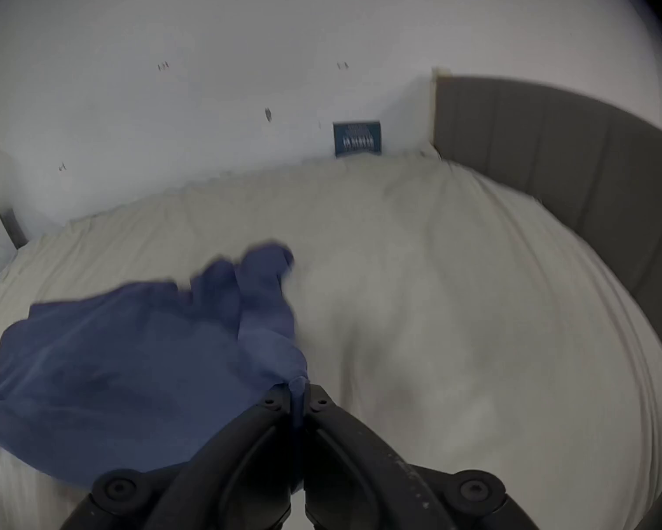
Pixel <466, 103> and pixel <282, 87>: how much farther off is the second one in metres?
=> 0.134 m.
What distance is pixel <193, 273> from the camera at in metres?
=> 0.341 m.
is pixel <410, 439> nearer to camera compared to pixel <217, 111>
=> Yes.
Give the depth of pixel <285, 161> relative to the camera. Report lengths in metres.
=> 0.885 m.
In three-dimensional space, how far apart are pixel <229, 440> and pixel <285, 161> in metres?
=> 0.950 m.
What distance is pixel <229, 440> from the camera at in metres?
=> 0.058 m.
